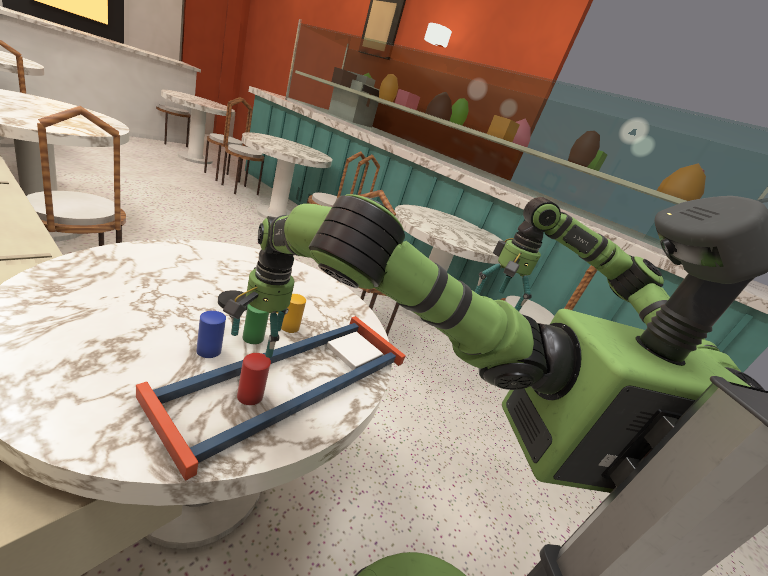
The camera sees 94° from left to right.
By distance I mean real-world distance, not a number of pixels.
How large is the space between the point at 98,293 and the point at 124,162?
407.6cm

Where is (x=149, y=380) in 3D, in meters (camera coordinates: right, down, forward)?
(-0.493, 0.195, 0.759)

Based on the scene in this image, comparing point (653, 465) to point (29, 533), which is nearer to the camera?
point (653, 465)

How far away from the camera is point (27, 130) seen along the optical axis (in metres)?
1.849

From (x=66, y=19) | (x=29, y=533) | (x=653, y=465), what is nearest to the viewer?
(x=653, y=465)

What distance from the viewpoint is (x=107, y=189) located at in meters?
3.317

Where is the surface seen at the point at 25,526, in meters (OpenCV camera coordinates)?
(-0.568, 0.378, 0.572)

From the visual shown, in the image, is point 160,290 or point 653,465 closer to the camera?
point 653,465

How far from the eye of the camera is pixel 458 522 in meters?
1.523

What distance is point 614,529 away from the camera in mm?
483

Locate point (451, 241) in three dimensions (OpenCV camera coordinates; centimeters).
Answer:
(46.3, -31.9, 247.5)

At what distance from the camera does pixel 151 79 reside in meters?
4.914

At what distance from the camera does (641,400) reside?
471 millimetres

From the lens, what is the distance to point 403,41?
14.542 ft

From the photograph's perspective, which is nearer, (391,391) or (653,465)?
(653,465)

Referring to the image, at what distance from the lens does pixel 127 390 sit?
72.3 cm

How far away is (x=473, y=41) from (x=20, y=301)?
4.470 metres

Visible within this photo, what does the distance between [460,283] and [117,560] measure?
136.8 centimetres

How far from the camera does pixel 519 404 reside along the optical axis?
24.41 inches

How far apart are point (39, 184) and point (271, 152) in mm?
1679

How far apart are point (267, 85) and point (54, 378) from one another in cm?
672.8

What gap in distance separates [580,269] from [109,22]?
21.816 ft

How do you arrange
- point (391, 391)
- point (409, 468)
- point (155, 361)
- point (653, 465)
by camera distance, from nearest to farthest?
point (653, 465), point (155, 361), point (409, 468), point (391, 391)
